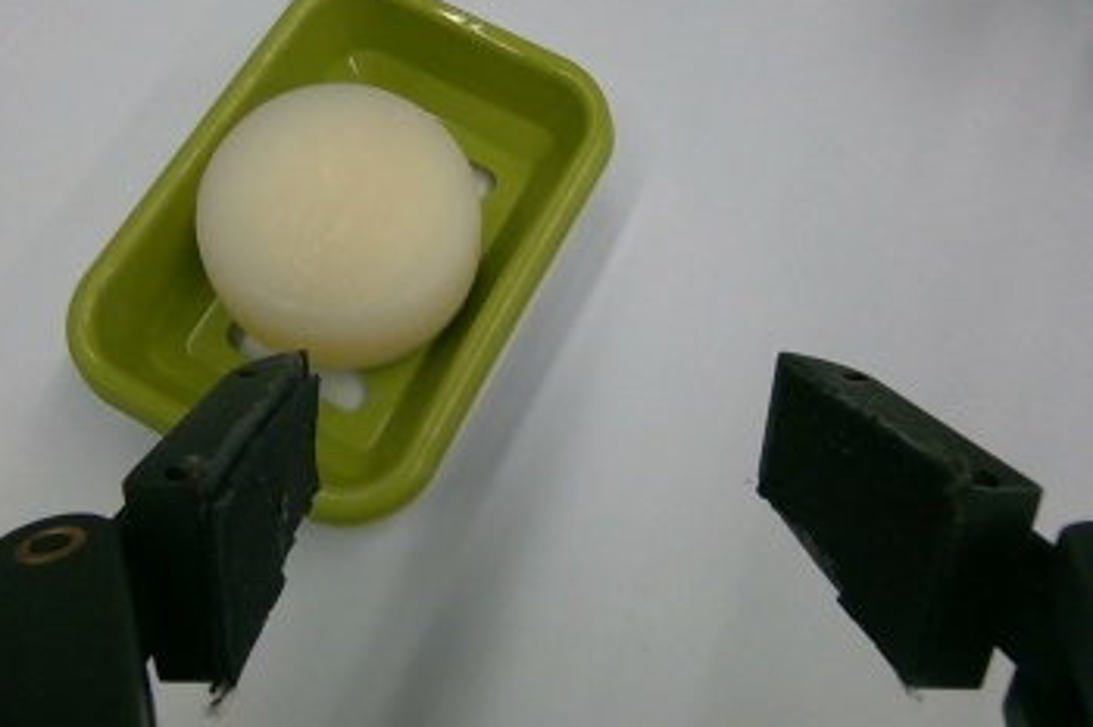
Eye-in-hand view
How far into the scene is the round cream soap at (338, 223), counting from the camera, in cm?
That's 15.0 centimetres.
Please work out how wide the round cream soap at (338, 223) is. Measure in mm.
Just about 66 millimetres.
